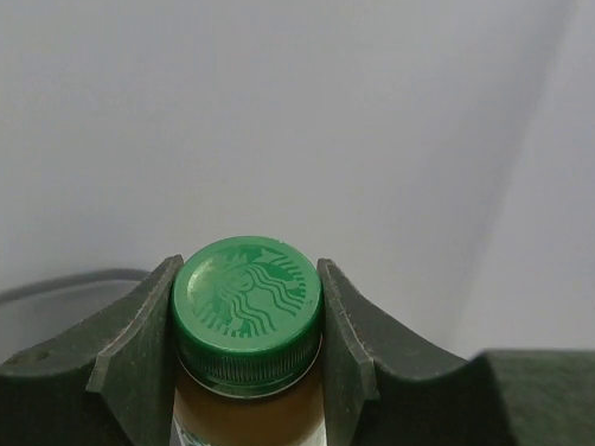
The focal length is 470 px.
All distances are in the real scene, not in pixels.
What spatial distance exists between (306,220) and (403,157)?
17.7 centimetres

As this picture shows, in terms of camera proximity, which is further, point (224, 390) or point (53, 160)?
point (53, 160)

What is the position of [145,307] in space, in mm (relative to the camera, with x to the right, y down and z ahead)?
(-33, 19, 100)

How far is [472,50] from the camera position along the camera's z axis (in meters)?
0.666

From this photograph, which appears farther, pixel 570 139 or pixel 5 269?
pixel 570 139

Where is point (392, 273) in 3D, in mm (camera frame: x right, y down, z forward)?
(167, 88, 830)

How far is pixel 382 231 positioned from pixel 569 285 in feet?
0.999

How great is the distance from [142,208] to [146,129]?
101 millimetres

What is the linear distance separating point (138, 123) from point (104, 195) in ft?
0.314

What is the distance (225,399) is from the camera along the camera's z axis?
0.119m

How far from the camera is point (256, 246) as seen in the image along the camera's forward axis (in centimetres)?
12.9

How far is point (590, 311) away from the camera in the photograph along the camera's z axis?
2.392 feet

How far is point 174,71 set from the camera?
0.514 metres

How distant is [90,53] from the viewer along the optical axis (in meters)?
0.469

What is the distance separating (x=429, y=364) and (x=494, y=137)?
2.567ft

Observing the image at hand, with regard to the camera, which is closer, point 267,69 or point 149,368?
point 149,368

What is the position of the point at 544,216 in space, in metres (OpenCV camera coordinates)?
(0.408, -0.011, 0.786)

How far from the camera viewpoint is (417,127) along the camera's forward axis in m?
0.695

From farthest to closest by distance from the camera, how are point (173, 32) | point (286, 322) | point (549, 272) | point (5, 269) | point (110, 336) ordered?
point (549, 272) → point (5, 269) → point (173, 32) → point (286, 322) → point (110, 336)

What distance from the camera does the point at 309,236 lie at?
710 mm

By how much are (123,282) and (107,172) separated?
0.146m

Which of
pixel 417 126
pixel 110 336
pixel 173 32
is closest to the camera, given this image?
pixel 110 336

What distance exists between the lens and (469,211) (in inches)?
33.04
